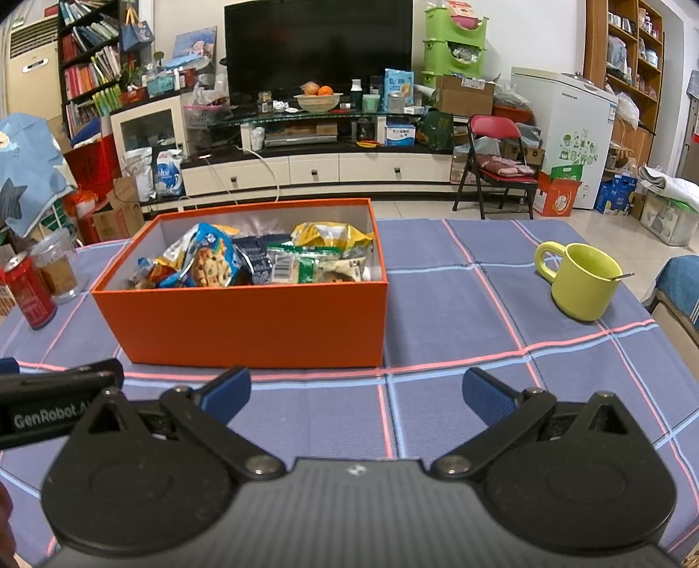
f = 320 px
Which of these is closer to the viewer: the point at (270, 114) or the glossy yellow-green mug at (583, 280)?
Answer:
I'd say the glossy yellow-green mug at (583, 280).
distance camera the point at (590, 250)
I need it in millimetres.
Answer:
Somewhere near 373mm.
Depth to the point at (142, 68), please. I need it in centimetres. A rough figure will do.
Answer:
That's 129cm.
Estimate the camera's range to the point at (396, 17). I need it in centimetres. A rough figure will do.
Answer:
About 126cm from the camera.
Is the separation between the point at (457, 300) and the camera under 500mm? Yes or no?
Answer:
yes
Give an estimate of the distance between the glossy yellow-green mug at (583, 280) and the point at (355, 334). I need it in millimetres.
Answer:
Around 285mm, point to point.
